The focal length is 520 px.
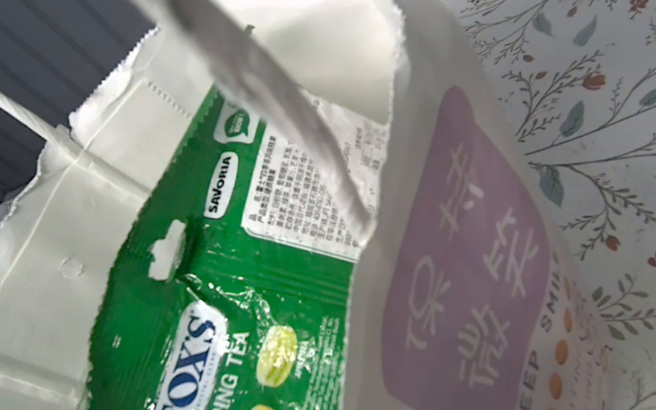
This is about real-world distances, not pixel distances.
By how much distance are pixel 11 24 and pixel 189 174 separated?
61.2cm

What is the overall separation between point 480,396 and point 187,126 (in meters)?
0.131

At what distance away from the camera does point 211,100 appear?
178 mm

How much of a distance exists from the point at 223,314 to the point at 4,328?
0.077 meters

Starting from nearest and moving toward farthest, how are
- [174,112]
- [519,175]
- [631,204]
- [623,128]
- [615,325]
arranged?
[519,175] → [174,112] → [615,325] → [631,204] → [623,128]

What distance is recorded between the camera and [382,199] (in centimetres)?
9.9

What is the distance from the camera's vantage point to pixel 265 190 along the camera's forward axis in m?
0.167

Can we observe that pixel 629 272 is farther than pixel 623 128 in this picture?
No

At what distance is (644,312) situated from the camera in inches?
12.15

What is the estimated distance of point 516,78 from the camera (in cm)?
44.5

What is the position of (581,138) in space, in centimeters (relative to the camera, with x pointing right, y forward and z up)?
(18.7, 38.6, 4.5)

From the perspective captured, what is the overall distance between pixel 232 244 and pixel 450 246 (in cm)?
7.3

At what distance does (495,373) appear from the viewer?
146mm

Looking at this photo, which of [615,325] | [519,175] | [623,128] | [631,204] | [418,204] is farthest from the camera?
[623,128]

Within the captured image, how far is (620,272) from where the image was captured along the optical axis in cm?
32.7

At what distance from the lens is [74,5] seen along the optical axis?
0.621m

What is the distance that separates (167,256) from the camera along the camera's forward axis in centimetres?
16.9

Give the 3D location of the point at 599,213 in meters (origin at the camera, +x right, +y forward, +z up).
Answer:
(0.184, 0.353, -0.006)

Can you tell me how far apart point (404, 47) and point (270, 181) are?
0.070 meters

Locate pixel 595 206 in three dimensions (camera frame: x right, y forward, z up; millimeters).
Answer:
(183, 357, -1)

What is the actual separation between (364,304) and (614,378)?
0.272m

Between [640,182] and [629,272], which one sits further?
[640,182]
